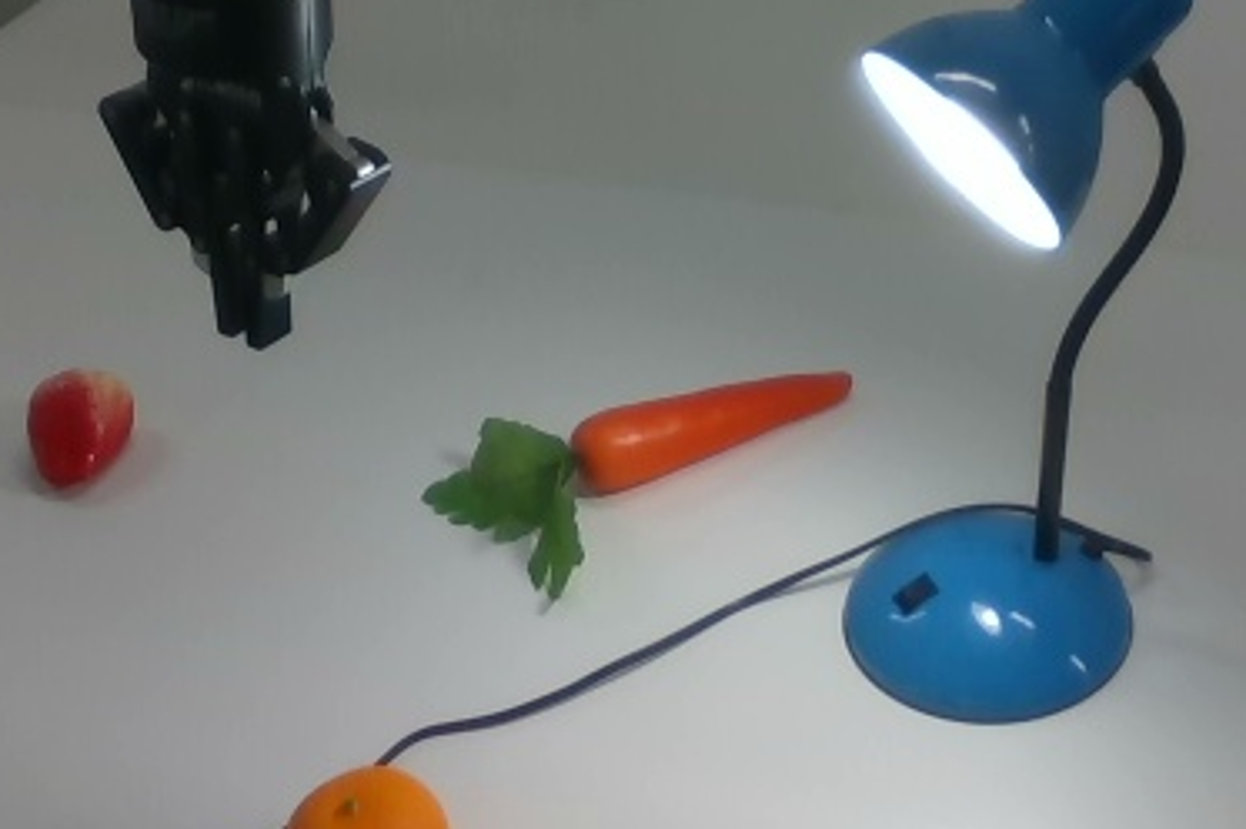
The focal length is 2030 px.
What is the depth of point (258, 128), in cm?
77.1
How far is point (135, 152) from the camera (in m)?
0.81
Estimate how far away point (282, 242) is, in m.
0.80
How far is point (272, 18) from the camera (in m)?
0.74
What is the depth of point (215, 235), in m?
0.81
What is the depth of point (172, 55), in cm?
74.4
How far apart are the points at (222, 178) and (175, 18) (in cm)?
8.3
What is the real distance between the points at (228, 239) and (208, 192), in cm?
2.7
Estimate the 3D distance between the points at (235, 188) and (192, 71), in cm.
5.8
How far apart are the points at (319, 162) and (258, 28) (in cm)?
6.0
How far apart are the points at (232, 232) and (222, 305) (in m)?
0.03
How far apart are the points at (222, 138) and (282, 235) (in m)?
0.05
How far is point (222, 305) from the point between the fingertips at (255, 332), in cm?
2.0
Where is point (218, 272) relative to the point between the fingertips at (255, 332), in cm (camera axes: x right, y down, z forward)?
-1.2, -2.5, -1.9
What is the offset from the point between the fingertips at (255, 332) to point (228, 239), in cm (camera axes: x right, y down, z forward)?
-0.8, -3.8, -1.9
